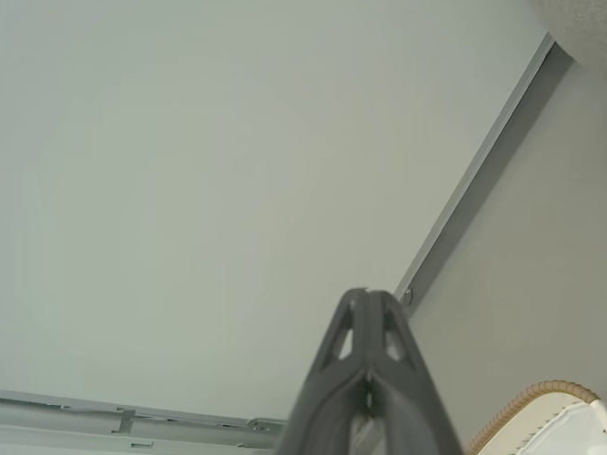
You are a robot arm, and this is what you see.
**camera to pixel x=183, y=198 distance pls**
Estimated at 0.699 m.

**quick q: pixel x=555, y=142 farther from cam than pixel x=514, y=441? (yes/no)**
Yes.

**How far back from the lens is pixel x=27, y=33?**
Roughly 0.576 m.

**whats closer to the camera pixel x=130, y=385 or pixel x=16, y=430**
Should be pixel x=16, y=430.

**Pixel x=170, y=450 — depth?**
About 0.807 m from the camera.

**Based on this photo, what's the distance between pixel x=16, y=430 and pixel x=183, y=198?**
Somewhere around 0.476 m.

